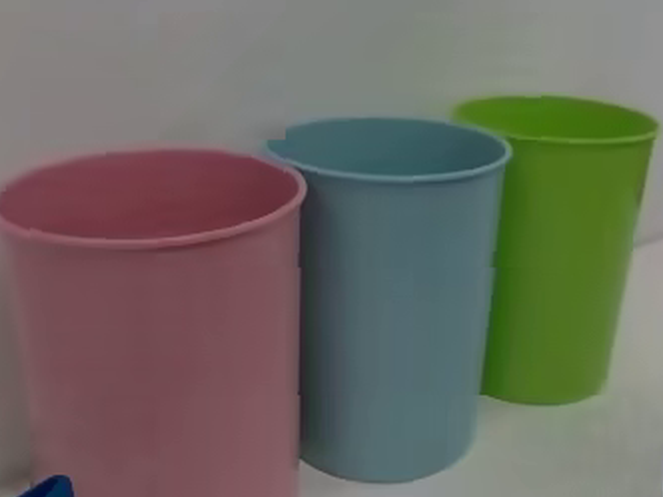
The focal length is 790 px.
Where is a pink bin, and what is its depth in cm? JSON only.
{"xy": [160, 336], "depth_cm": 37.8}
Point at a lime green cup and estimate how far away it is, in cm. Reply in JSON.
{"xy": [572, 190], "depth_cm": 56.5}
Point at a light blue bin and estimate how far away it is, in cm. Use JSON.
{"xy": [396, 242], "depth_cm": 47.2}
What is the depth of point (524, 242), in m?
0.59
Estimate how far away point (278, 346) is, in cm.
42.8
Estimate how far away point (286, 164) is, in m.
0.48
